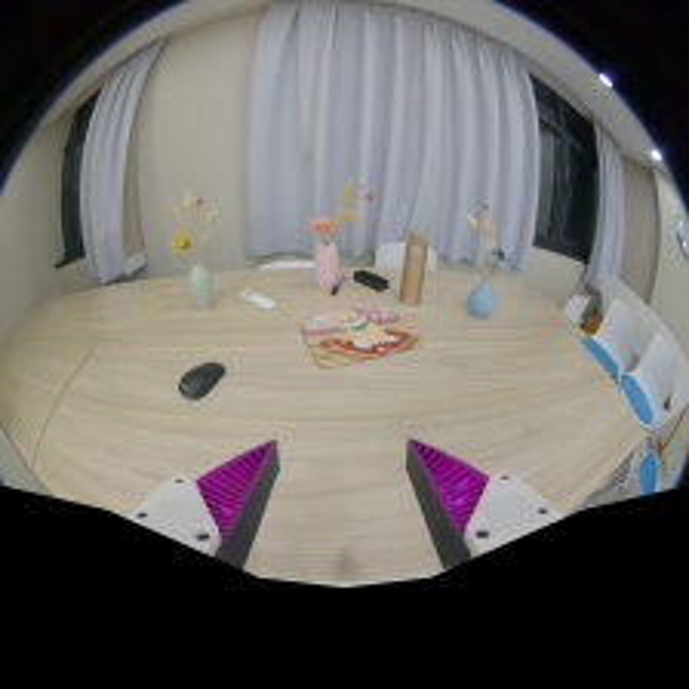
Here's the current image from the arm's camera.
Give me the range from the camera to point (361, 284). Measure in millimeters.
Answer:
883 mm
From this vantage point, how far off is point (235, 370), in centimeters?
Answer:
51.0 cm
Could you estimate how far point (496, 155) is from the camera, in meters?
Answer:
0.988 m
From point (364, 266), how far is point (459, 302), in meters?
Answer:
0.749 m
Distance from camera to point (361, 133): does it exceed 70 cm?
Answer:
yes
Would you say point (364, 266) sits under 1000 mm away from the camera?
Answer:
no
